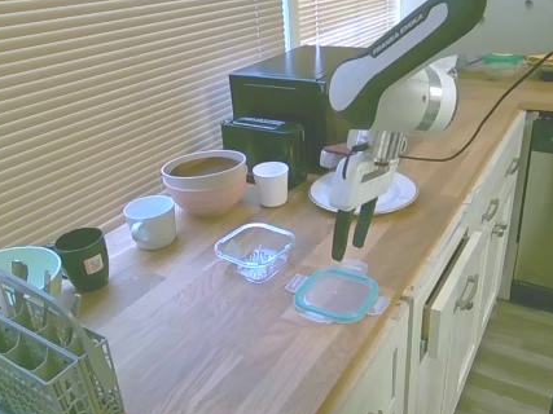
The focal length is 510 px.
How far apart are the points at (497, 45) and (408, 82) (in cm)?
14.9
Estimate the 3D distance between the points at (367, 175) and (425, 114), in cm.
15.1
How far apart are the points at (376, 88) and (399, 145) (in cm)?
19.5
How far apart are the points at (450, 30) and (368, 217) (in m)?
0.420
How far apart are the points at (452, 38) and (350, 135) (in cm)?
29.1
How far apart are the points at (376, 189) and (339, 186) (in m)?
0.116
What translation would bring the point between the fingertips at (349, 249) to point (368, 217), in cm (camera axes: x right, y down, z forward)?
3.5, -5.3, 1.6
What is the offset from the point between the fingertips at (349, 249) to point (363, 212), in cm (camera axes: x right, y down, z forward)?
2.7, -6.2, 1.9
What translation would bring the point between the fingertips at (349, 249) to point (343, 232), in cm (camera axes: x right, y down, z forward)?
-1.5, -3.2, -6.3
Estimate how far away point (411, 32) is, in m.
0.566
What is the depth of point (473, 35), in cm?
52.0
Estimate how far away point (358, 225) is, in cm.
90.2
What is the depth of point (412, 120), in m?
0.678
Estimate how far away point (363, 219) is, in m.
0.895
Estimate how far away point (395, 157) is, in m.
0.799
